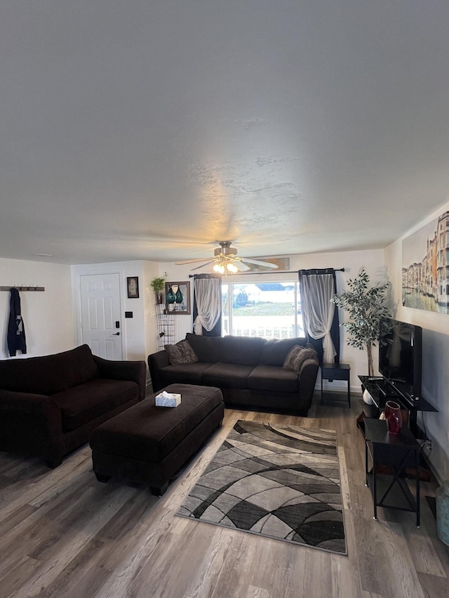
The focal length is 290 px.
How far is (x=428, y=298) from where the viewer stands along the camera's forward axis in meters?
2.49

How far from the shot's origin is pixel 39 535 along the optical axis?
191 cm

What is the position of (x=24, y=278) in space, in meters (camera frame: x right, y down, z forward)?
(-3.33, -0.34, 4.81)

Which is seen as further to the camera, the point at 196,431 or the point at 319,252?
the point at 319,252

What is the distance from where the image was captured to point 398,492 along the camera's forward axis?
2.22 m

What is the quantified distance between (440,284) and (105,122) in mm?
2483

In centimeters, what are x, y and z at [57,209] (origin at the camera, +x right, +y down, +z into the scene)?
(-123, -66, 213)

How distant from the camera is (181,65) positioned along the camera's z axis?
83 cm

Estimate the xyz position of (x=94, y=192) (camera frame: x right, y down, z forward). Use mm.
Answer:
(-805, -663, 1803)

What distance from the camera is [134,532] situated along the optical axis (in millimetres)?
1927

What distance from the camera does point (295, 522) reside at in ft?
6.49

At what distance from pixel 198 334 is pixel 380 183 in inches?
160

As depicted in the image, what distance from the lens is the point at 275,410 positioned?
3.98 m

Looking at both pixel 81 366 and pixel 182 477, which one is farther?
pixel 81 366

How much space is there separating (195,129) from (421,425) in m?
3.22

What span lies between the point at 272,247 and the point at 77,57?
3396 millimetres

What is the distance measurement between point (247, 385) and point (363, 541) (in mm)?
2298

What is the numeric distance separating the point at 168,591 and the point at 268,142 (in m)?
2.34

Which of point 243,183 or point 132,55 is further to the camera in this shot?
point 243,183

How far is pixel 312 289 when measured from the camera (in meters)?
4.67

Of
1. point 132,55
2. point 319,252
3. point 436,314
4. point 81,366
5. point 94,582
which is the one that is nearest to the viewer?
point 132,55

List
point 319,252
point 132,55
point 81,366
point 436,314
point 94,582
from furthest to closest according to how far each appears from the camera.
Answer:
1. point 319,252
2. point 81,366
3. point 436,314
4. point 94,582
5. point 132,55

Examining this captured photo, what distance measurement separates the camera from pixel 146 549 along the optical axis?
179 cm
